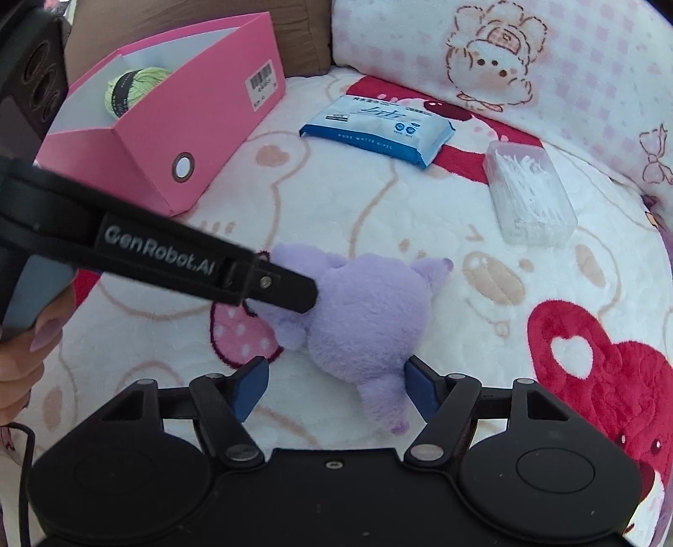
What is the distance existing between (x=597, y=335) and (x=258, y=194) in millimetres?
285

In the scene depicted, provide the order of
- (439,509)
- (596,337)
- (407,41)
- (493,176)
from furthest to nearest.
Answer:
(407,41), (493,176), (596,337), (439,509)

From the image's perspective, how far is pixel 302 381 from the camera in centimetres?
17.3

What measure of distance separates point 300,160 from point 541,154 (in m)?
0.213

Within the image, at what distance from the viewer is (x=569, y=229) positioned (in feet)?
0.596

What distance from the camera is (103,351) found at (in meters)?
0.190

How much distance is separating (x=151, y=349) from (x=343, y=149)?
8.85 inches

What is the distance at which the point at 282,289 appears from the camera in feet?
0.442

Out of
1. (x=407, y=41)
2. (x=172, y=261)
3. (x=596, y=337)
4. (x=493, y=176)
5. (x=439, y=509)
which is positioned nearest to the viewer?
(x=439, y=509)

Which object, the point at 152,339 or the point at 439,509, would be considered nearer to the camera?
the point at 439,509

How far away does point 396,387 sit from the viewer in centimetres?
13.6

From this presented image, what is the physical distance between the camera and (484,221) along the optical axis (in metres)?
0.214

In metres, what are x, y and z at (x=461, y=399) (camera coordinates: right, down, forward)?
(0.037, 0.031, 0.082)

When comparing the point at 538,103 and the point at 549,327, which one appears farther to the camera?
the point at 538,103

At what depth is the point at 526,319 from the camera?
0.177 meters

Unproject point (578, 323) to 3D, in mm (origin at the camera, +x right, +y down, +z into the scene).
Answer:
(173, 23, 170)

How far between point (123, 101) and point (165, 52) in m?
0.085

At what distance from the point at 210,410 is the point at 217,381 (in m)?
0.028

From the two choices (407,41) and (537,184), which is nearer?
(537,184)

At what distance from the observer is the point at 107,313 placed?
0.206 metres

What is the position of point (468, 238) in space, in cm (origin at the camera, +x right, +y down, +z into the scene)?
(9.7, -3.8, 20.8)

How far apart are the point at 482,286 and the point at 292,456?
17.6cm

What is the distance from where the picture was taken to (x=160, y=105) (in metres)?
0.167
